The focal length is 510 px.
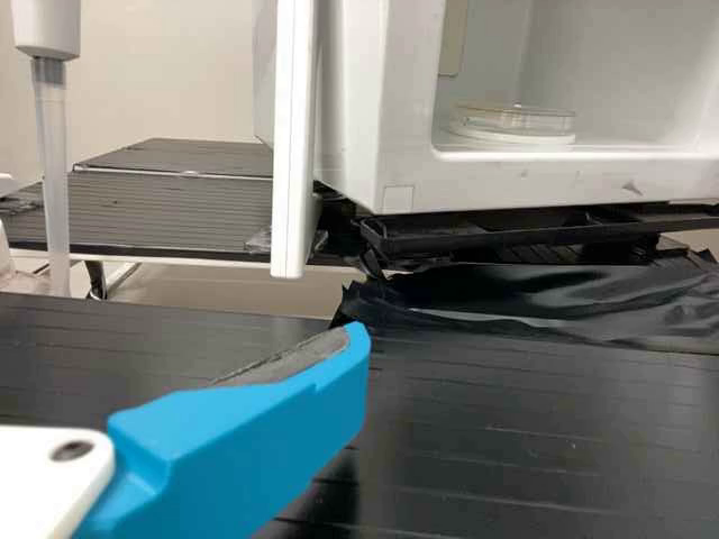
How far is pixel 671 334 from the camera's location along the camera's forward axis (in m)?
0.294

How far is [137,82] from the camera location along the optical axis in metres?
0.808

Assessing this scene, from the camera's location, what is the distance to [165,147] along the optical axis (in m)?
0.733

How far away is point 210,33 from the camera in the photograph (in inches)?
30.72

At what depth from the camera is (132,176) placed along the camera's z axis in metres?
0.550

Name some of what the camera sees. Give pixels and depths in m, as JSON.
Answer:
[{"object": "white cabinet", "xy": [389, 113], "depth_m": 0.268}, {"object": "black table", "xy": [539, 404], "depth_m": 0.212}]

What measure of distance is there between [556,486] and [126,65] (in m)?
0.856

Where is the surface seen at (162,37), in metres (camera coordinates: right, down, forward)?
(-0.303, -0.356, 0.784)

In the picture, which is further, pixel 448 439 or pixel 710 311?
pixel 710 311

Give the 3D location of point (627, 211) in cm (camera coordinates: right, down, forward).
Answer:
(20.4, -4.4, 38.8)

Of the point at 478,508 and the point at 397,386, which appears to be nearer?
the point at 478,508

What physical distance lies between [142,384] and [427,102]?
19.6 centimetres

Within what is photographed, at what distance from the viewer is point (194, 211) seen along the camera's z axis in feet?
1.440

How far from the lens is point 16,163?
2.692ft

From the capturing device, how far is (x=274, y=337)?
24.5 centimetres

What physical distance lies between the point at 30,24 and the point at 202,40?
0.574 m

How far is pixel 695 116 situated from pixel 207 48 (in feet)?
2.201

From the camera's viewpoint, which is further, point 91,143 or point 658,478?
point 91,143
